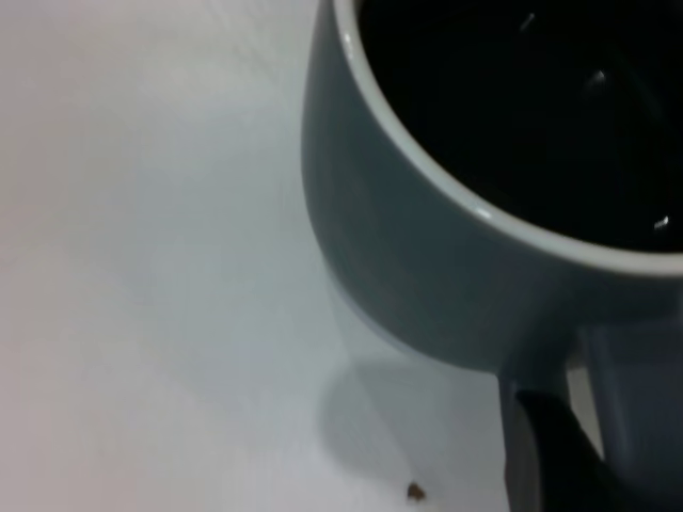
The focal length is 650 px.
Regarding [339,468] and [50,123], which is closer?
[339,468]

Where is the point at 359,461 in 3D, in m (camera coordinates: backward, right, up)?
(-0.174, 0.006, -0.053)

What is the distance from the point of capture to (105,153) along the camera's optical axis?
19.9cm

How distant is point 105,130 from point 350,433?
0.386ft

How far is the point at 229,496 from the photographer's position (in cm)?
17.2

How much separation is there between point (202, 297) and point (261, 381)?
0.030 metres

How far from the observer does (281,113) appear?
20.3 cm

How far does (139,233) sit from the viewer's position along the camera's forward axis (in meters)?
0.193

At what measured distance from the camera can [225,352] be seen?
0.181m

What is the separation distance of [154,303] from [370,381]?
6.6 centimetres

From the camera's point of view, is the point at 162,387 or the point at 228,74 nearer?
the point at 162,387

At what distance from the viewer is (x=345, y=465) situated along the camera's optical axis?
0.173 m

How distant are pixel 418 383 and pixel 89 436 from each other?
90mm

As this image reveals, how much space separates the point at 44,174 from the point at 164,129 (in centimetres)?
3.8

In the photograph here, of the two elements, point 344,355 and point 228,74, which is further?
point 228,74

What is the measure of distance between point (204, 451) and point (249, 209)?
70mm

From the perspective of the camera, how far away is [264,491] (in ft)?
0.563

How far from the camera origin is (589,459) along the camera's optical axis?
0.324 ft

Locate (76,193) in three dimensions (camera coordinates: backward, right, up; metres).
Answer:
(-0.196, -0.078, 0.020)

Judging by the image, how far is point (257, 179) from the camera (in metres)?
0.197

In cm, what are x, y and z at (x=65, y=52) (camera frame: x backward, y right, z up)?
(-20.9, -8.6, 6.7)
